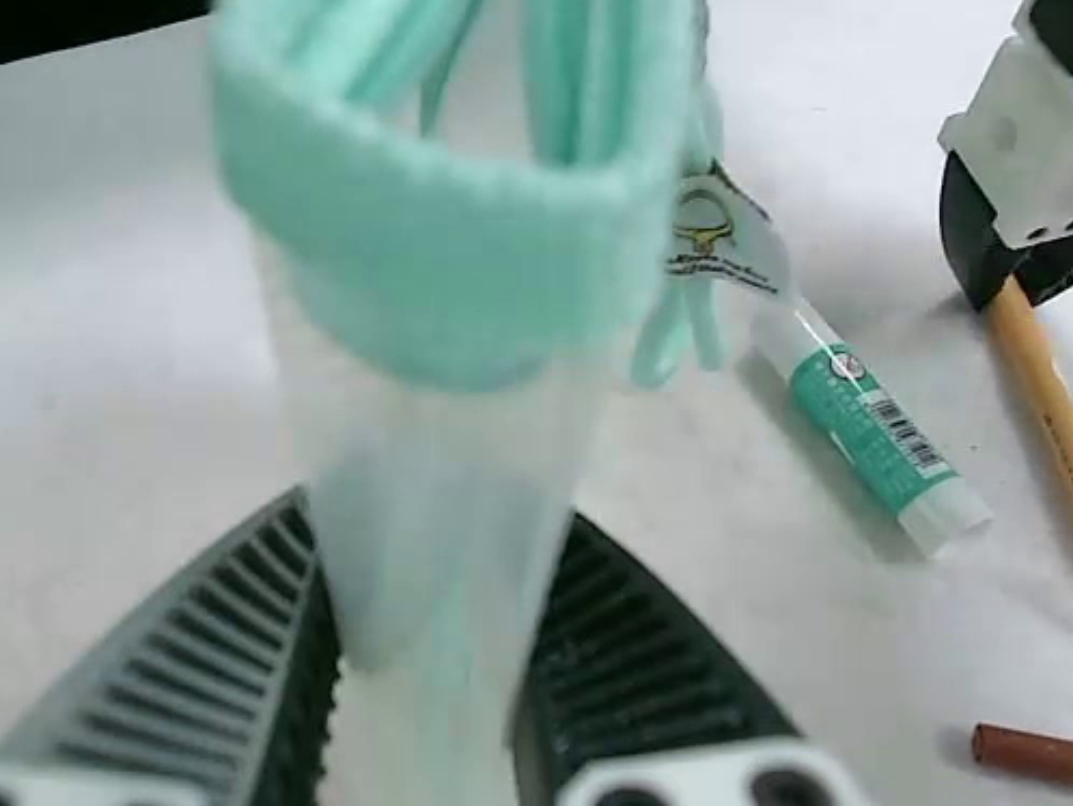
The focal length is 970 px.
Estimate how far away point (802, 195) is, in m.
0.345
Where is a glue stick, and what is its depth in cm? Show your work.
Location: (832, 386)
Edge pixels: (765, 309), (960, 536)
Span in the image = √((960 - 765)² + (536 - 309)²) = 299 px
Actual span ≈ 8.5 cm
Distance = focal length × actual span / span in the image = 970 × 8.5 / 299 = 27.6 cm
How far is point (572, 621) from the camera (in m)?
0.101
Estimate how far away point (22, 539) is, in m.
0.279
